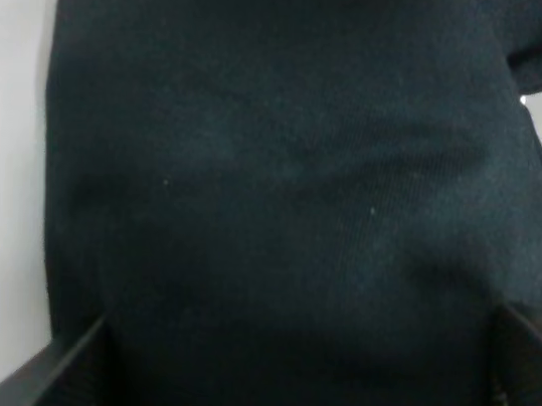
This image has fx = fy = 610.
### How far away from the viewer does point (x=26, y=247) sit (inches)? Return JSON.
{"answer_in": 5}

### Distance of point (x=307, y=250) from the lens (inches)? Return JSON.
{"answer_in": 5}

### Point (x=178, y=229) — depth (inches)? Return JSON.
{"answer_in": 5}

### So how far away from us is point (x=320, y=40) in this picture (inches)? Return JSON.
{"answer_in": 5}

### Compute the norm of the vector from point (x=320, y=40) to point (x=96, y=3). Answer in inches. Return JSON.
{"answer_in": 2}

